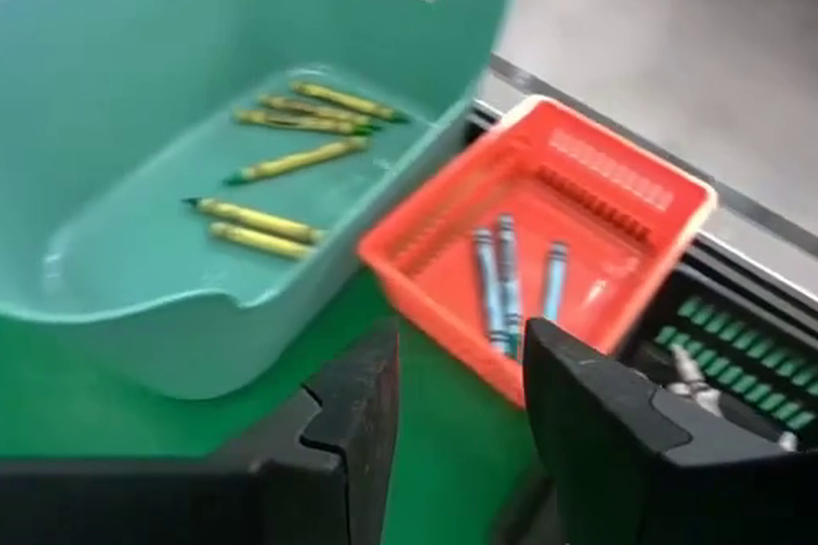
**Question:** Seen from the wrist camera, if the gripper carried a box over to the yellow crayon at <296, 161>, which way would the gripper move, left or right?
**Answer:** left

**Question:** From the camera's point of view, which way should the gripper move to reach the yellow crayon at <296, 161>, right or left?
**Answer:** left

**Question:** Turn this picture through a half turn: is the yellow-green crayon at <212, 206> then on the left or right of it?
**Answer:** right

